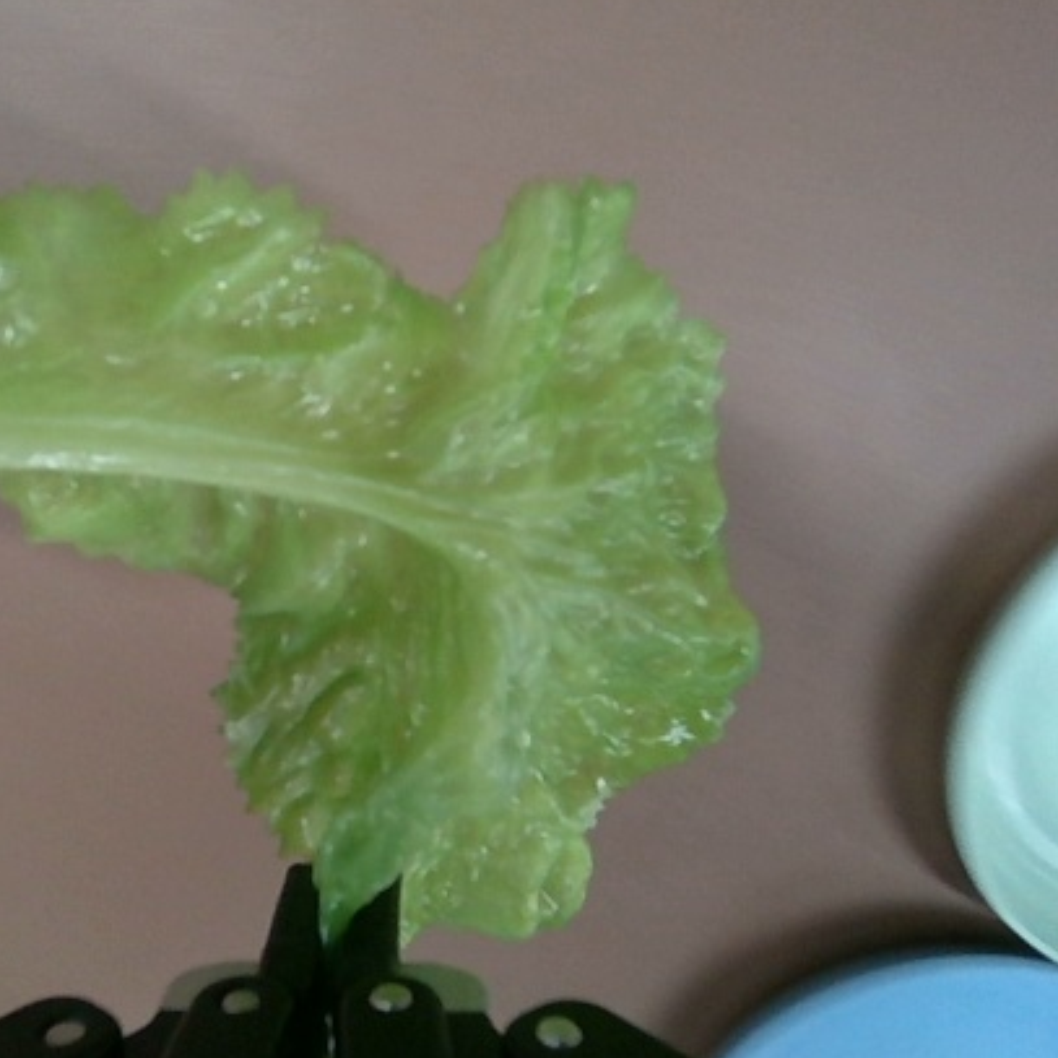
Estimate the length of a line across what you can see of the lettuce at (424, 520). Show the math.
Actual size ≈ 13.8 cm
Opposite edges: (11, 193), (704, 741)
Apparent size = √((704 − 11)² + (741 − 193)²) = 883 px
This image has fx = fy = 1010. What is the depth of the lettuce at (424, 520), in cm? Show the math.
Distance from the camera = focal length × actual size ÷ apparent size = 1010 × 13.8 ÷ 883 = 15.8 cm
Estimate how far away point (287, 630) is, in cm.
16.3
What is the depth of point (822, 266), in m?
0.289
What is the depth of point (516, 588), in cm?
15.6
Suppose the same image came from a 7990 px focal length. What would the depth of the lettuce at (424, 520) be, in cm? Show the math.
Distance from the camera = focal length × actual size ÷ apparent size = 7990 × 13.8 ÷ 883 = 124.9 cm
